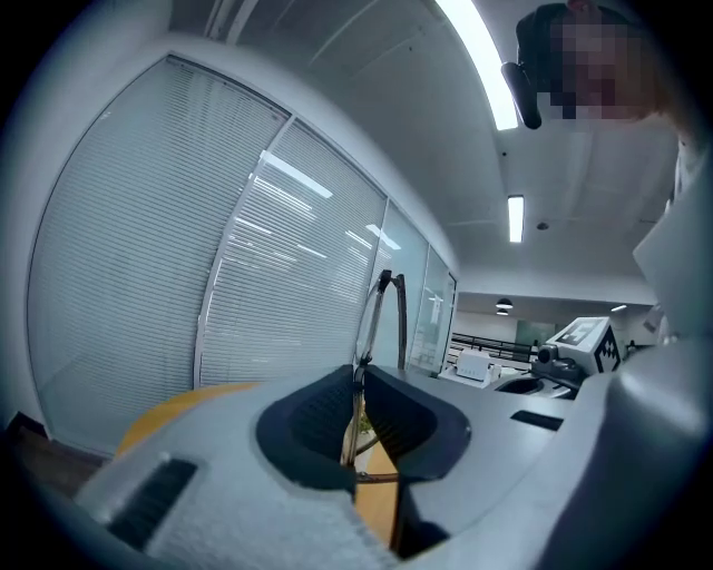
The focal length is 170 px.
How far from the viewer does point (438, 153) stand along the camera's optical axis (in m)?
1.77

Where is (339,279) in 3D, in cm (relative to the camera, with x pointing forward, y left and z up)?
(118.6, 12.3, 2.7)

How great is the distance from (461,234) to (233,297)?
383.9 centimetres

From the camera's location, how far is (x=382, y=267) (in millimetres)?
1508

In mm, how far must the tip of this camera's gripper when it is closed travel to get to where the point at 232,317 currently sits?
888

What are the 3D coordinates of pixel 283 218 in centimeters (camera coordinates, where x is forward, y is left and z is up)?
(88.4, 41.8, 37.4)

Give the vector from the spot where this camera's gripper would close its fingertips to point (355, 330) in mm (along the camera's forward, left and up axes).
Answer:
(1217, 13, -321)

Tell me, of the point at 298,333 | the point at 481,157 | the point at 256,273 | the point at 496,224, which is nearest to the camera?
the point at 256,273

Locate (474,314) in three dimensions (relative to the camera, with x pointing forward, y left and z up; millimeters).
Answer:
(5110, -4084, -1072)

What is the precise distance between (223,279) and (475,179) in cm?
313.9

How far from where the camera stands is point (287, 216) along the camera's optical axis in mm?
904

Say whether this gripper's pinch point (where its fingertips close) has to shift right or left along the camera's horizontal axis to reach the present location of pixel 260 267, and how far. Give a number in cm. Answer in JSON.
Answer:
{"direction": "left", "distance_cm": 51.8}

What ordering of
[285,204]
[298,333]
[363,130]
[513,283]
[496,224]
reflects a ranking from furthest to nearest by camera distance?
[513,283]
[496,224]
[363,130]
[298,333]
[285,204]

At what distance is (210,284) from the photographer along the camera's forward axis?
2.115 ft

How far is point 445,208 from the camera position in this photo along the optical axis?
2616mm

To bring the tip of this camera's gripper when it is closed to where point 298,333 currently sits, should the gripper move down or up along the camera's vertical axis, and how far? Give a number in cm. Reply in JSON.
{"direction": "down", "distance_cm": 25.2}

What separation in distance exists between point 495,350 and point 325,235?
17.485ft

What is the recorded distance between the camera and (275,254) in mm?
872

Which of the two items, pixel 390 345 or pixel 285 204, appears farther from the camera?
pixel 390 345

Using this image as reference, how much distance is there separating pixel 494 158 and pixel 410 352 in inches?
111.50

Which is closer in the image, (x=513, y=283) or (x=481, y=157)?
(x=481, y=157)

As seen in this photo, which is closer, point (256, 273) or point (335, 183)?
point (256, 273)

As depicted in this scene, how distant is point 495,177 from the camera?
1.80m

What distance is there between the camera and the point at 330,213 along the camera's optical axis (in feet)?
3.62

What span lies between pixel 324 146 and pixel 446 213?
2480mm

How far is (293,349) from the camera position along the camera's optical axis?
3.147 ft

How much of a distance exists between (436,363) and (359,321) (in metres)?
2.45
